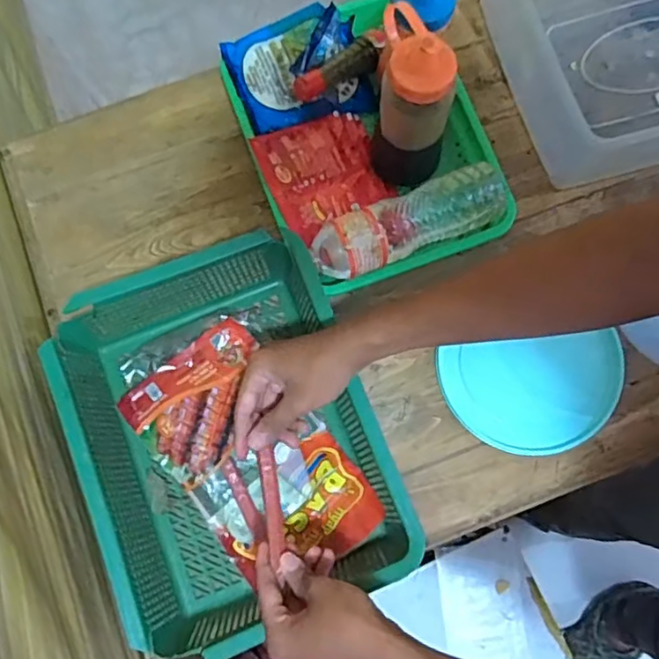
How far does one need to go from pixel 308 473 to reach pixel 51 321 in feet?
1.068

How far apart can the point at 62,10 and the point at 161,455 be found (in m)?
1.009

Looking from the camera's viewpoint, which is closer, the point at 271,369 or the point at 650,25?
the point at 271,369

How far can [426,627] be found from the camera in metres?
0.880

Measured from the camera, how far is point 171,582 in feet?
2.036

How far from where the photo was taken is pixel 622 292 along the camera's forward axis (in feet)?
1.425

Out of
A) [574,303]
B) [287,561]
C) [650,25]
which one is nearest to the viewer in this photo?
[574,303]

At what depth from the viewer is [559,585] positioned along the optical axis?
1327mm

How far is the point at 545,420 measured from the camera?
65.8cm

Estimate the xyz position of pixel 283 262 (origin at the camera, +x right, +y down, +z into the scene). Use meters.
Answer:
(-0.049, -0.070, 0.666)

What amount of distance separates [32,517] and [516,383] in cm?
47.5

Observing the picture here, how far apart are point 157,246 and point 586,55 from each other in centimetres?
54.9

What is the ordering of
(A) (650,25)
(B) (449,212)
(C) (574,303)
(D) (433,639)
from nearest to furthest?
1. (C) (574,303)
2. (B) (449,212)
3. (A) (650,25)
4. (D) (433,639)

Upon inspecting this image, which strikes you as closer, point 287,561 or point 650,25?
point 287,561

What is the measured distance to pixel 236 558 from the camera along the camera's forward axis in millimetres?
622

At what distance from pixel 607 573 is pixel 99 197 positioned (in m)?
1.229

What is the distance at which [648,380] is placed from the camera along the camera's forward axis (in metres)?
0.665

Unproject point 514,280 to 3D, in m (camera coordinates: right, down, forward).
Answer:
(0.133, -0.035, 0.453)

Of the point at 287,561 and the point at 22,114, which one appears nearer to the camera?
the point at 287,561

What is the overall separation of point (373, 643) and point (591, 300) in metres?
0.281

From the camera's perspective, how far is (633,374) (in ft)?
2.206

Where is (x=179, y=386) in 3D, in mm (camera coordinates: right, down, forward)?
(-154, 58, 645)

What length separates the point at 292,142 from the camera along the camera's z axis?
0.688m
